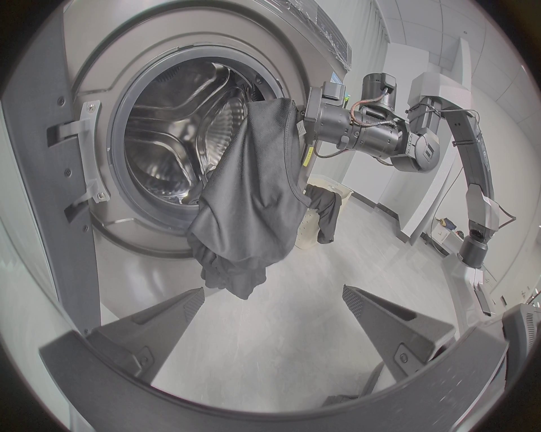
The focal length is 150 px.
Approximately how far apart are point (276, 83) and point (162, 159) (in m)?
0.415

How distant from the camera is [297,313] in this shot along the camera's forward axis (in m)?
0.496

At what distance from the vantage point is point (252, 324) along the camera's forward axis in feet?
1.390

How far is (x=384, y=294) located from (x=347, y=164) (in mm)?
2059

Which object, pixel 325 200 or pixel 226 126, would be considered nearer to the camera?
pixel 226 126

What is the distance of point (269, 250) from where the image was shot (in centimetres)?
27.5

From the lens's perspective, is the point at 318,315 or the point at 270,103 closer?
the point at 270,103

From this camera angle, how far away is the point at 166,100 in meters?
0.297

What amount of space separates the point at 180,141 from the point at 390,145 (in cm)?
53.1

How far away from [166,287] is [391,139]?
53.0cm

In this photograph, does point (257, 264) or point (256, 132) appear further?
point (257, 264)

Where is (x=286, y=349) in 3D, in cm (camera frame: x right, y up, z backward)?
(5.5, -43.8, -37.1)

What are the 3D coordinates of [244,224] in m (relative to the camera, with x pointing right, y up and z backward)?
(-0.044, -0.014, -0.244)

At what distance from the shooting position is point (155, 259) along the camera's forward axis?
235mm

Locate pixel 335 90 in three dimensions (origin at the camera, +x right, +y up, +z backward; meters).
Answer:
(0.100, 0.191, -0.167)

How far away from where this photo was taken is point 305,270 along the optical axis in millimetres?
700

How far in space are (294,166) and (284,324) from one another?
52.0 cm

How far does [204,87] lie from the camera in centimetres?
34.4

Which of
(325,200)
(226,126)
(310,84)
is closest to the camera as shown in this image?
(310,84)

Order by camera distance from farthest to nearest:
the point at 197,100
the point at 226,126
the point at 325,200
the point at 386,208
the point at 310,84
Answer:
the point at 386,208 > the point at 325,200 > the point at 226,126 > the point at 197,100 > the point at 310,84

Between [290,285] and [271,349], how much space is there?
278 millimetres

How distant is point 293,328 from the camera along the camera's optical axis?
0.439 meters

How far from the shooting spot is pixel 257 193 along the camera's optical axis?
23.2cm
